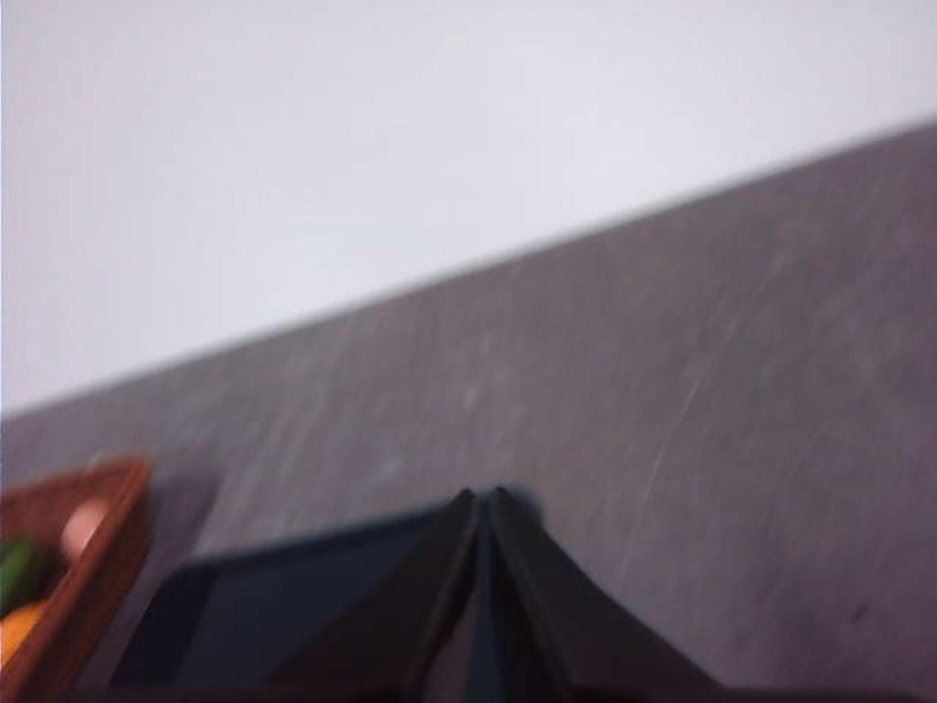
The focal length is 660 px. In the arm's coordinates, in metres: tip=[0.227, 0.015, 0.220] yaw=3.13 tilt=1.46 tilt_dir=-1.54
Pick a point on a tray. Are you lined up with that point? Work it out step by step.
Tray: at (280, 607)
Spot straight below the gripper: below the image
Offset right in the image ~ -0.202 m
Offset up in the image ~ 0.181 m
Image right, in the arm's axes = (cos(yaw), sin(yaw)) = (cos(3.13), sin(3.13)) = (-1.000, 0.012)
Image up, in the arm's axes = (-sin(yaw), cos(yaw)) = (-0.012, -1.000)
Move = offset right * image right + offset up * image up = -0.202 * (-1.000, 0.012) + 0.181 * (-0.012, -1.000) = (0.200, -0.183) m
New position = tip + move = (0.227, 0.015) + (0.200, -0.183) = (0.427, -0.168) m
Distance to move = sqrt(0.200**2 + (-0.183)**2) = 0.271 m
Lined up (within 0.02 m)? 0.271 >= 0.02, so no
